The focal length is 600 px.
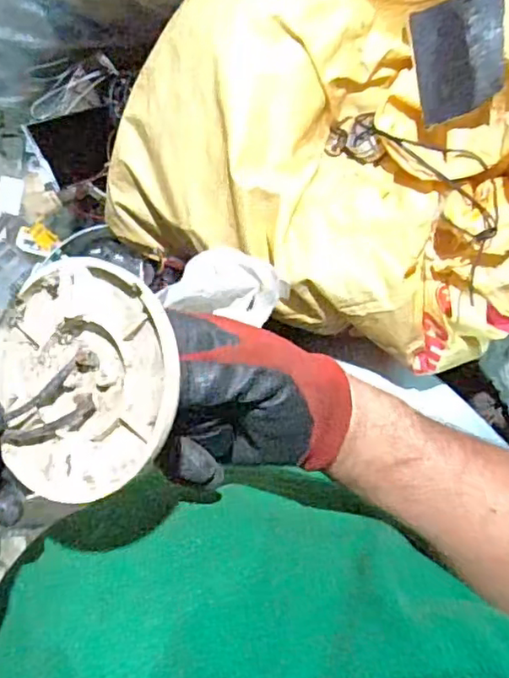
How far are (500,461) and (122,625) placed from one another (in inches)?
9.12

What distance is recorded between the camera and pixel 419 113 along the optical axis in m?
0.728

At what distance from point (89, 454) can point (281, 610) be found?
109mm

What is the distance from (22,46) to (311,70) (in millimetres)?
536

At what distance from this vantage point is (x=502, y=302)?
69.8 cm

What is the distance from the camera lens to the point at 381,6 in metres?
0.693

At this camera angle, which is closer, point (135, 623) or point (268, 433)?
point (135, 623)

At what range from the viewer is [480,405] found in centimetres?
101.4

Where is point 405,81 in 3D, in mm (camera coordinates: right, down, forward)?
(188, -321, 741)

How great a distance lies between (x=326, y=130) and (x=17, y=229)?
84.4 centimetres

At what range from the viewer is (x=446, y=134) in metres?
0.726

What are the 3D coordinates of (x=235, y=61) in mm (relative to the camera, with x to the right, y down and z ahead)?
(-22, -317, 667)

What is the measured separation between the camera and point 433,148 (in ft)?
2.404

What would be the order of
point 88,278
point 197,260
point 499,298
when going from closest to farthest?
point 88,278 < point 197,260 < point 499,298

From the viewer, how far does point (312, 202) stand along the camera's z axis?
725 millimetres

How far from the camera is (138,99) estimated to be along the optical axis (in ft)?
2.553

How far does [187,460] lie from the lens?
315 mm

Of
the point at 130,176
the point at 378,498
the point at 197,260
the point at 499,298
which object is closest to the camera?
the point at 378,498

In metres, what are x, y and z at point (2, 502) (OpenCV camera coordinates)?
(-0.124, 0.080, 0.291)

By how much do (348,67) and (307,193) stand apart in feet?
0.514

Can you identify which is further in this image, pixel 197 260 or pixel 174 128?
pixel 174 128

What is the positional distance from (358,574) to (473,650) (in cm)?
6.7
